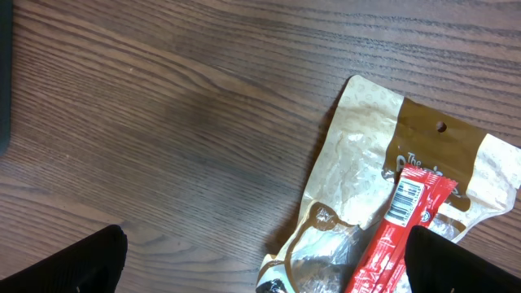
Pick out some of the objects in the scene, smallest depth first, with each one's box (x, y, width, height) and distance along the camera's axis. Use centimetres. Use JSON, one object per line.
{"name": "black plastic object", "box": [0, 225, 127, 68], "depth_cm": 7.7}
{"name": "black plastic object", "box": [405, 226, 116, 67], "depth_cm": 7.9}
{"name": "red snack wrapper", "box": [345, 164, 113, 129], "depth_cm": 17.7}
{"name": "brown plastic snack bag", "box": [256, 76, 265, 217], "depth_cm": 19.8}

